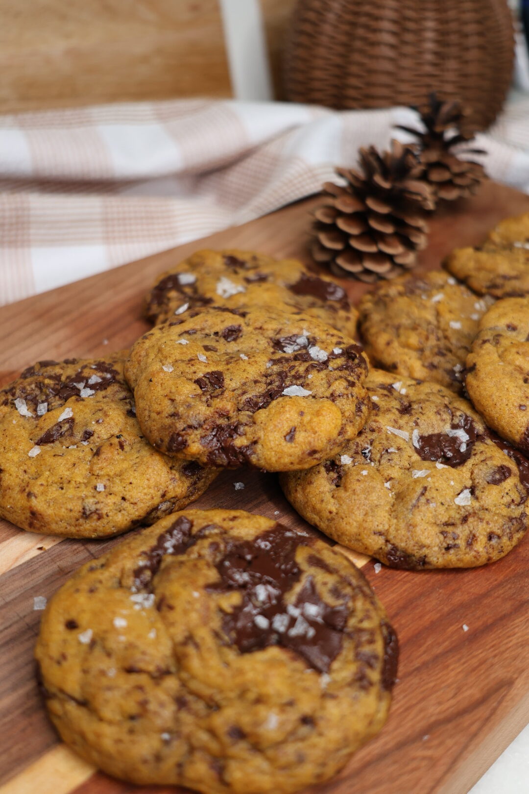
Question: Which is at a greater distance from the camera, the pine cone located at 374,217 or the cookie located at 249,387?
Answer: Probably the pine cone.

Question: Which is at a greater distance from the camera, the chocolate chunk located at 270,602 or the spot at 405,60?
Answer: Probably the spot at 405,60.

